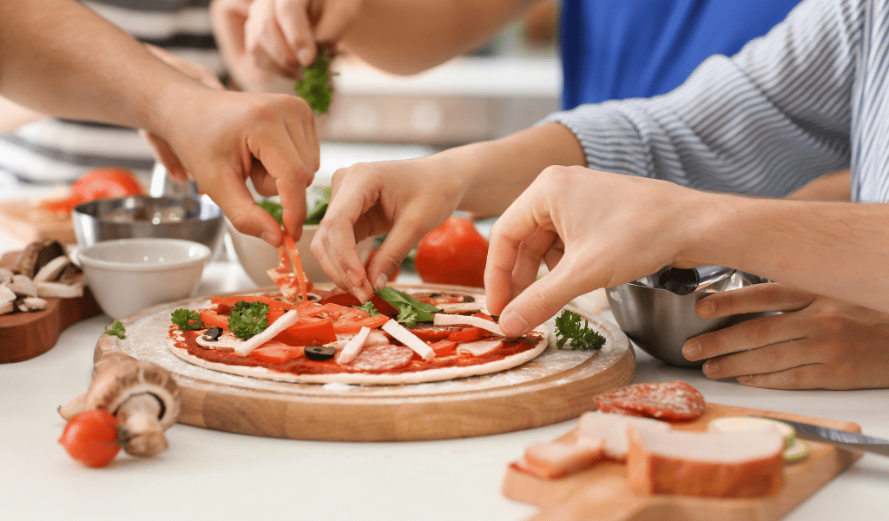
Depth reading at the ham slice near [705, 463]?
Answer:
59.8 centimeters.
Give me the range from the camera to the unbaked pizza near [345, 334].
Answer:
About 85.1 centimeters from the camera.
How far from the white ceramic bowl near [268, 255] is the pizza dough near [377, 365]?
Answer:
Approximately 31.6 centimeters.
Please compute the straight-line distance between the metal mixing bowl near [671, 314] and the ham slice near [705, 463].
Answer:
22.6 centimeters
